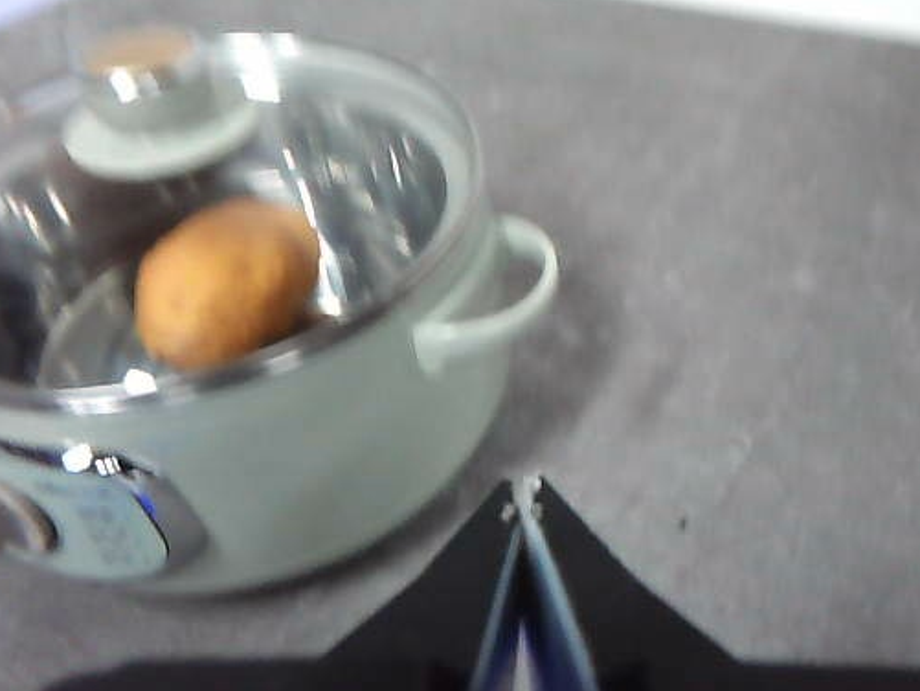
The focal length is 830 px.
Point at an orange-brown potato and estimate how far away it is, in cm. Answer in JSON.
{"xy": [224, 283], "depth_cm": 35.1}
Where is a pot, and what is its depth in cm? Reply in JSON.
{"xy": [90, 462], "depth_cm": 26.5}
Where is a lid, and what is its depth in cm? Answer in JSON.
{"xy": [50, 195], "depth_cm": 37.7}
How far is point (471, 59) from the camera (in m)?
0.693
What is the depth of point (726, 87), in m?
0.638
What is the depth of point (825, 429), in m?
0.402
